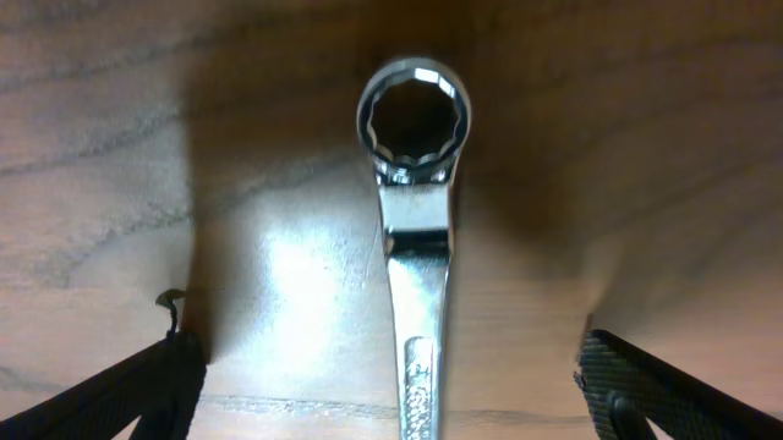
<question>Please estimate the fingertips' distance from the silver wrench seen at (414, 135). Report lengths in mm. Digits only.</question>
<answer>56</answer>
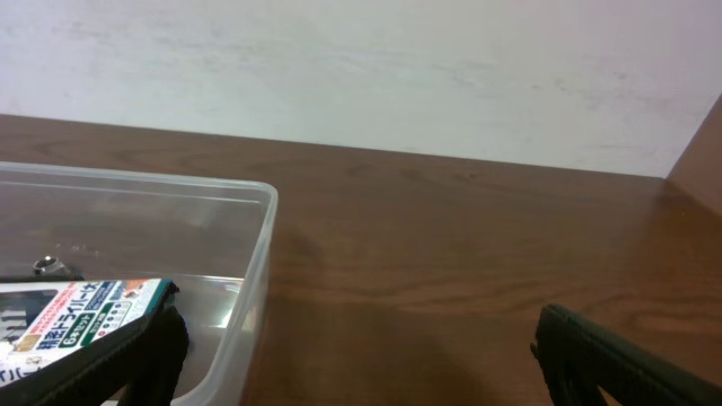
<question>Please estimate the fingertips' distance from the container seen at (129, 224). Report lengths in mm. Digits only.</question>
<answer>286</answer>
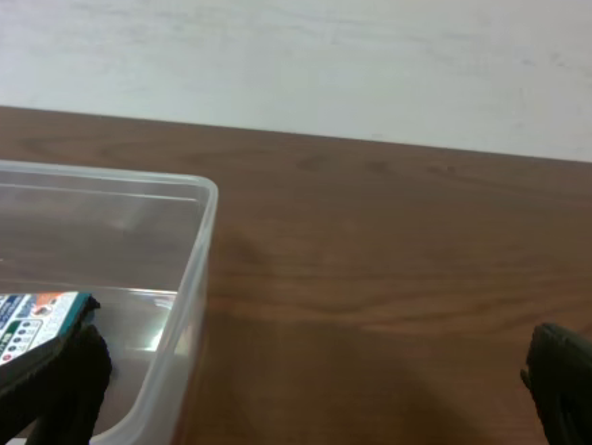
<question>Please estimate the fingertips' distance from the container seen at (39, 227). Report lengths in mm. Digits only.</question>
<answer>286</answer>
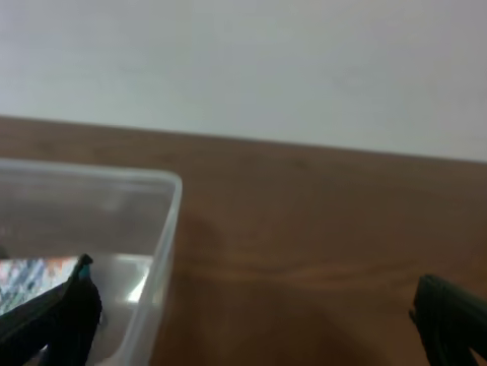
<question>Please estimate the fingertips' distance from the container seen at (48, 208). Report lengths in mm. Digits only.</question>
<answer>289</answer>
